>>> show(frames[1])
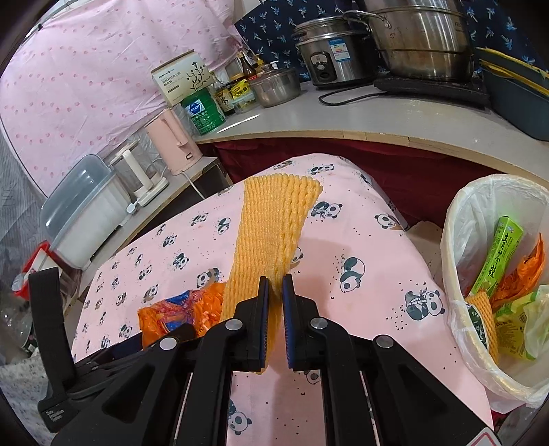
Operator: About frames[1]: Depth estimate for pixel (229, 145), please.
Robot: Depth: 26.6 in.
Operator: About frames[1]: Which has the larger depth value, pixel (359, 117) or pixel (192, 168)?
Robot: Pixel (192, 168) is more distant.
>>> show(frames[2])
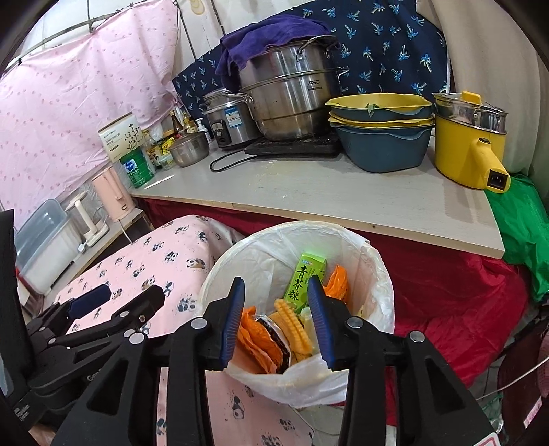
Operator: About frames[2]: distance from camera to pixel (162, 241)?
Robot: It's about 17.5 in away.
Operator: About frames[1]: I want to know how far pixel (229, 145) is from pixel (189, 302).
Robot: Looks like 23.6 in.
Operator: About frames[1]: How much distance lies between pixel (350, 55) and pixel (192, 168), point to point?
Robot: Estimated: 25.9 in.
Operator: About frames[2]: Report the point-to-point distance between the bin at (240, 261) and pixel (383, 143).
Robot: About 12.7 in.
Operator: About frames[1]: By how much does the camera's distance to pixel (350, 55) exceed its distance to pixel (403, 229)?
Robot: 10.2 in behind.
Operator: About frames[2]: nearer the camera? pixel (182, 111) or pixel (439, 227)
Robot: Pixel (439, 227) is in front.
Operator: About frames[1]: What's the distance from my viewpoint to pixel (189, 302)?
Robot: 8.2 in, roughly.
